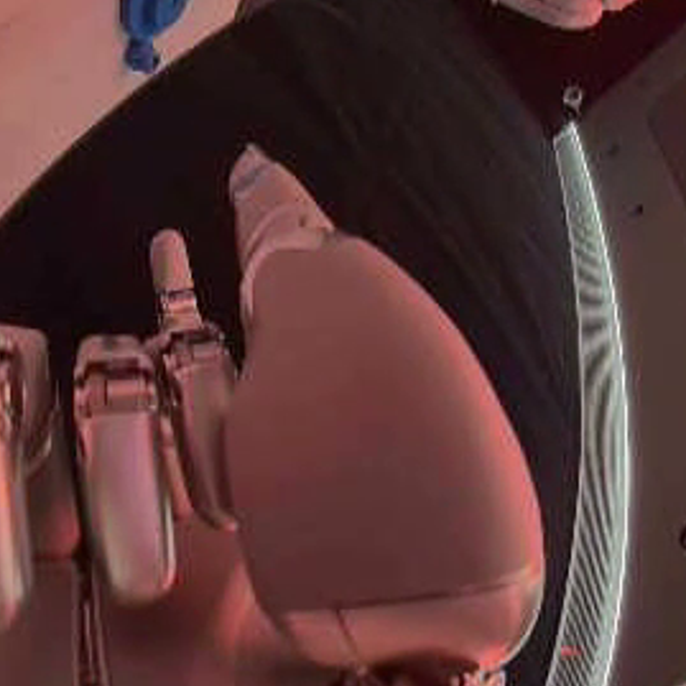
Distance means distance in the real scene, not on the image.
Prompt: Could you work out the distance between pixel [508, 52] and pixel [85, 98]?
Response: It's about 2.73 m.

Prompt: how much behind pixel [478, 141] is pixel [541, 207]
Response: It's 0.24 m deeper.

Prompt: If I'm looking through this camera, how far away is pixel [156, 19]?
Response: 0.15 m or so.

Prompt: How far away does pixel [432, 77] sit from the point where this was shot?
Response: Around 1.26 m.

